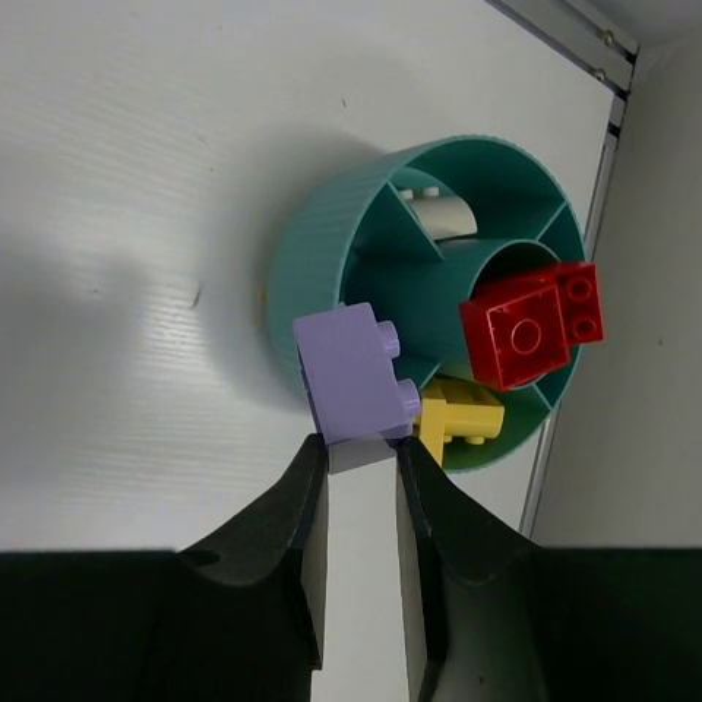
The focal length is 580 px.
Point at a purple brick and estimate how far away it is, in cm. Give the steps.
Location: (356, 373)
Edge pixels: (340, 306), (374, 439)
Size in the image = √((374 - 340)² + (439 - 306)²) = 137 px
Physical size ≈ 3.4 cm
Distance = focal length × physical size / size in the image = 580 × 3.4 / 137 = 14.4 cm
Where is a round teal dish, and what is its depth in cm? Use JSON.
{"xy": [297, 271], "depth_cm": 24.6}
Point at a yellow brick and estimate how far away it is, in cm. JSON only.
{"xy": [462, 414], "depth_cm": 25.6}
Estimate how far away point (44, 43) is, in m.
0.231
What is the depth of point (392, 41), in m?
0.318
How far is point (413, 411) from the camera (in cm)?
13.7
